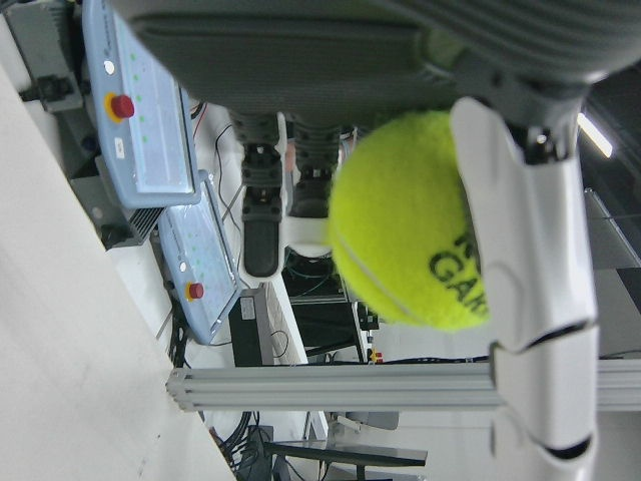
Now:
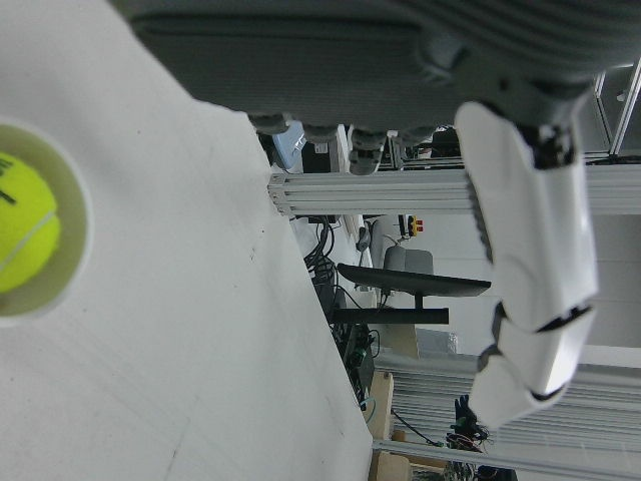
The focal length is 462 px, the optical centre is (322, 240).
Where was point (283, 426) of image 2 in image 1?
out of view
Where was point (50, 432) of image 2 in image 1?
out of view
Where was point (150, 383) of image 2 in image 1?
out of view
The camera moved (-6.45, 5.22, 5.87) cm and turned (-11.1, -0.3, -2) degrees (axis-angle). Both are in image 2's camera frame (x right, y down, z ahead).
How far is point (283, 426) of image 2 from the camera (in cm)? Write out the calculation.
Match in image 1: out of view, so can't triangulate
Depth ≈ 84.7 cm
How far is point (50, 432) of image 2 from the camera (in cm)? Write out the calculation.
Match in image 1: out of view, so can't triangulate
Depth ≈ 35.2 cm
